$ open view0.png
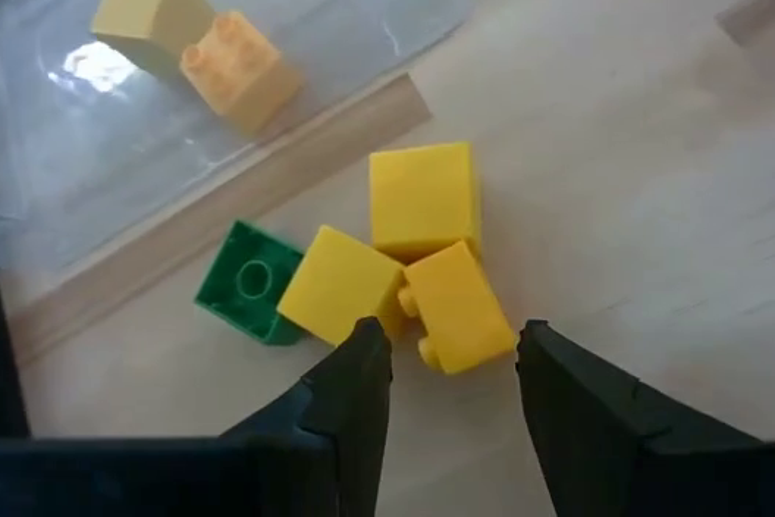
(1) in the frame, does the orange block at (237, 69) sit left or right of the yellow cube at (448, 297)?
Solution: left
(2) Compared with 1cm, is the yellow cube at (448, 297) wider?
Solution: yep
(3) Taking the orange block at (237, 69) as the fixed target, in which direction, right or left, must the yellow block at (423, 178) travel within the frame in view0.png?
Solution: left
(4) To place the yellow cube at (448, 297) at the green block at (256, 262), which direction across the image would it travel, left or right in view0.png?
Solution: left
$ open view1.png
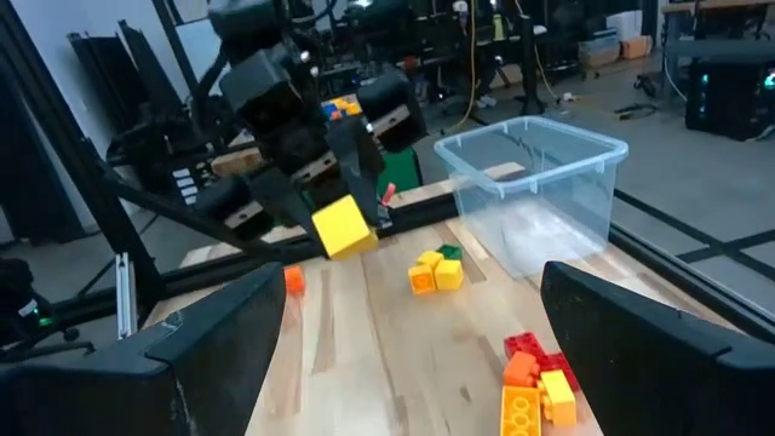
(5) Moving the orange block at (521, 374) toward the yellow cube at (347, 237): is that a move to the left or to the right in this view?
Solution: left
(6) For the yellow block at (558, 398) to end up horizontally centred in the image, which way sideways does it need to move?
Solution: left
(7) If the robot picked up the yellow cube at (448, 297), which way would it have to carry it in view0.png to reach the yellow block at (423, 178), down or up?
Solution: up
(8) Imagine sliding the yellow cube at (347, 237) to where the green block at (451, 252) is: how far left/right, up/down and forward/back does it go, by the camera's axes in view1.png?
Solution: 12.1cm to the right / 4.1cm down / 34.5cm forward
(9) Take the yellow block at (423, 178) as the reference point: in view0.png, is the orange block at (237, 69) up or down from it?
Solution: up
